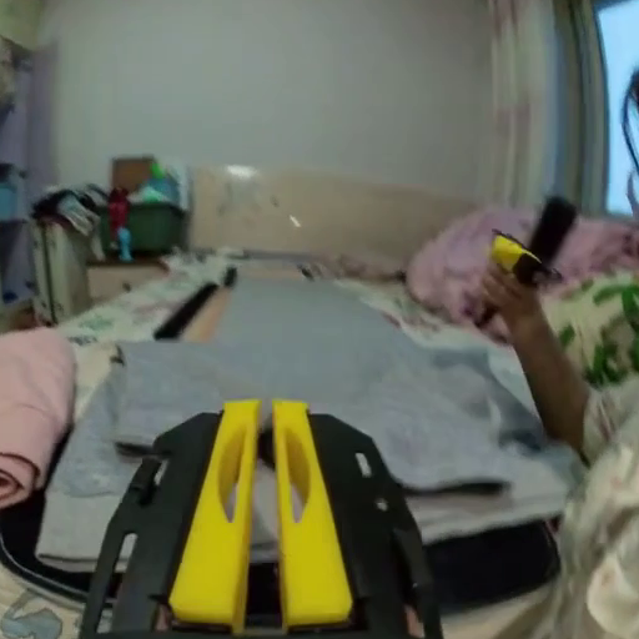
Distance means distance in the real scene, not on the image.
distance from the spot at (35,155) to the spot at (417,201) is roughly three hundred seventy-one centimetres
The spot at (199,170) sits two hundred ninety-eight centimetres from the camera.
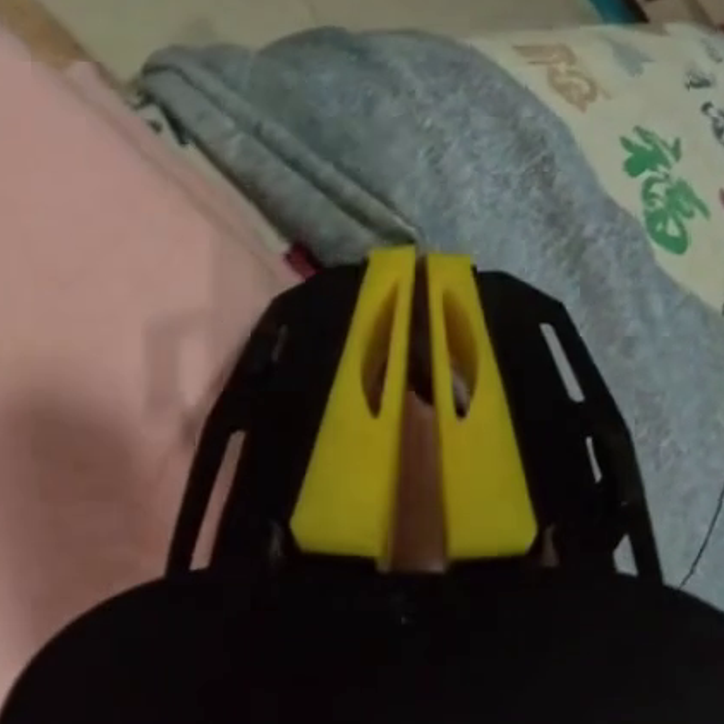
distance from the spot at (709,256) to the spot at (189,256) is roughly forty-eight centimetres
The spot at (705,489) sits thirty-three centimetres from the camera.
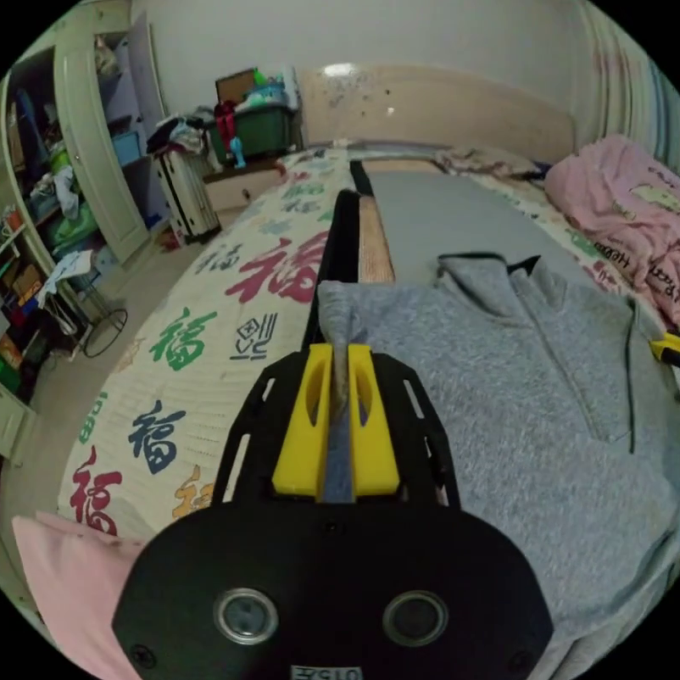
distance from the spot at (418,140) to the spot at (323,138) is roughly eighty-three centimetres
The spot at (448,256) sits thirty-eight centimetres from the camera.
